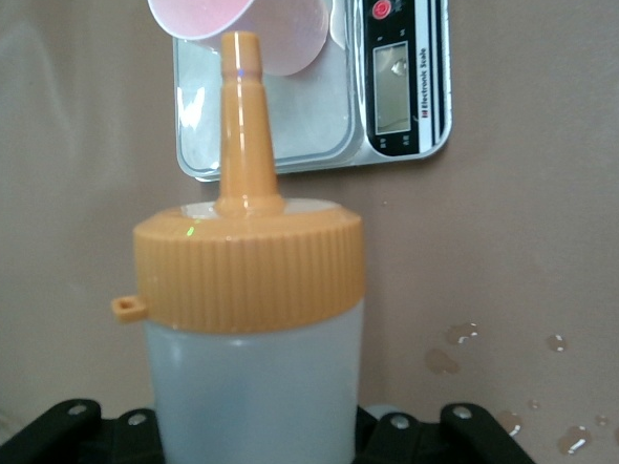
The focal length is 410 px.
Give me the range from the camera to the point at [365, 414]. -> About 122 millimeters.
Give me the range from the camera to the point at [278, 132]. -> About 271 millimeters.
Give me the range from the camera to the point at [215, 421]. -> About 83 millimeters.
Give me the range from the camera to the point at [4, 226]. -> About 497 millimeters.
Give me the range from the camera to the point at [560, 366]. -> About 232 millimeters.
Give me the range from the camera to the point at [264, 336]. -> About 77 millimeters.
